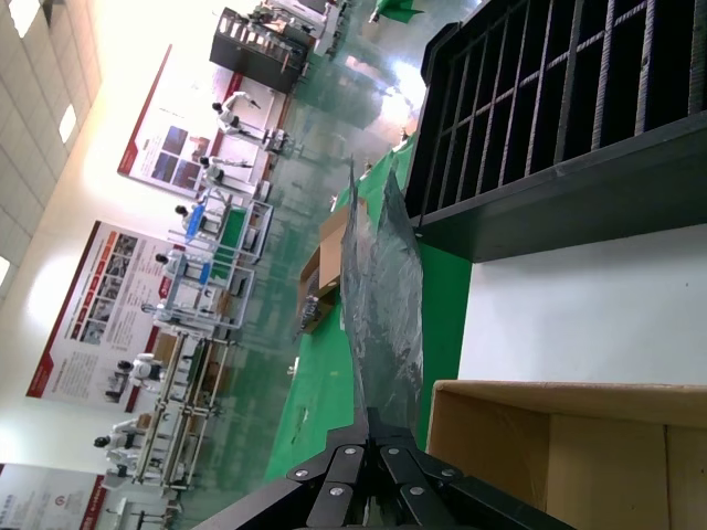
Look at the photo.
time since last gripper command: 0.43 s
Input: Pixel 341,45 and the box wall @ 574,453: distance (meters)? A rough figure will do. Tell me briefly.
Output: About 6.0 m.
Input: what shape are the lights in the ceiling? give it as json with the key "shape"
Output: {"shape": "rectangular"}
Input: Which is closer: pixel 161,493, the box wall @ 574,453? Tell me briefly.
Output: The box wall @ 574,453, by the look of it.
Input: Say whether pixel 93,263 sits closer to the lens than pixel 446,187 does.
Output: no
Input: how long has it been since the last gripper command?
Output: it's been 0.43 s since the last gripper command.
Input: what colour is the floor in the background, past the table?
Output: the floor is a shiny green.
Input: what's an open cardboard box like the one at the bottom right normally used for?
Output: it's normally used for packing, storing or shipping things.
